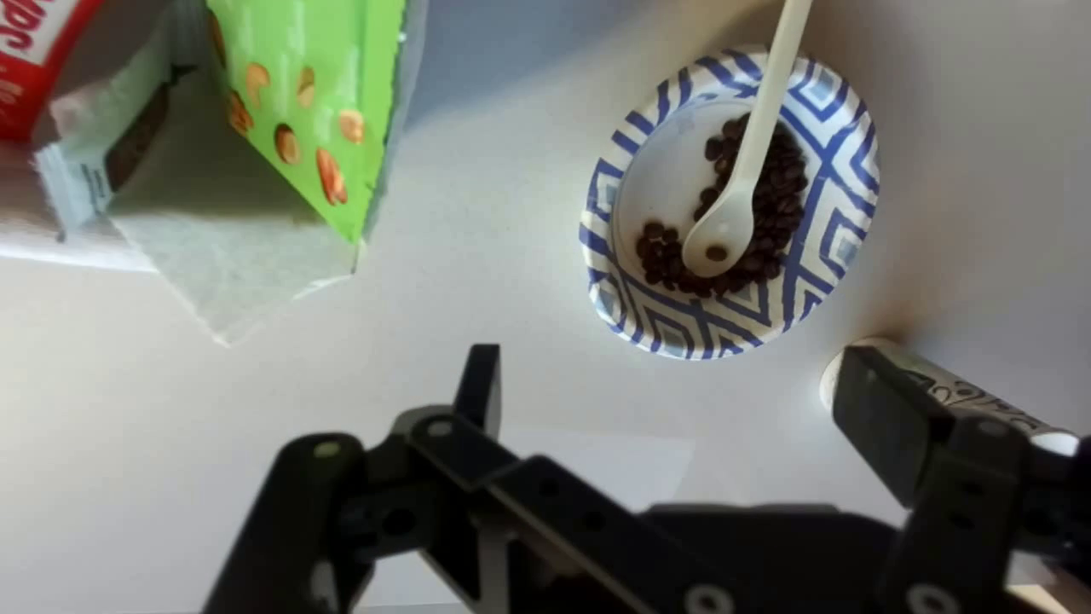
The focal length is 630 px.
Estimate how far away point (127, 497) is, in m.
0.32
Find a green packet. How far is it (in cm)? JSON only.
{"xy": [304, 52], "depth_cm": 14.9}
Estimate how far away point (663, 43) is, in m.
0.27
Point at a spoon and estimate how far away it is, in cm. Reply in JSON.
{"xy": [718, 240], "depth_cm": 32.5}
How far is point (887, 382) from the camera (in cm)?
13.8
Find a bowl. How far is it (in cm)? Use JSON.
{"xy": [653, 169], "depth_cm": 30.4}
